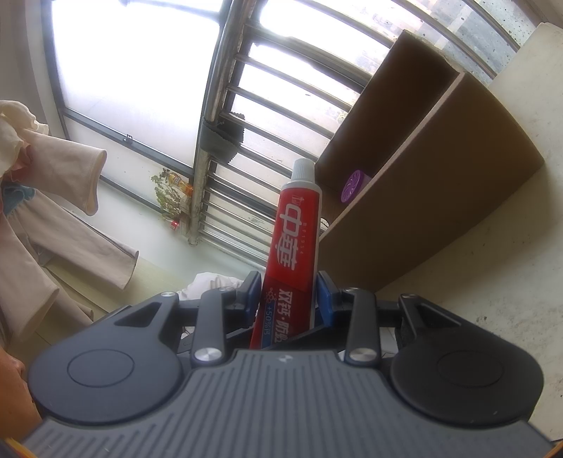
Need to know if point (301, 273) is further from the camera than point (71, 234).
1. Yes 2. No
2.
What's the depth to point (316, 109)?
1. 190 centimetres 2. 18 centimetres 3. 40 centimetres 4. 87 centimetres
4.
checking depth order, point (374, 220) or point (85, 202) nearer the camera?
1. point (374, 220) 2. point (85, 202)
1.
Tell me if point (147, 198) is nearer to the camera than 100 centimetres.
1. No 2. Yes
1.
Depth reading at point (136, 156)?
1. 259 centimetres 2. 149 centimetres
2.
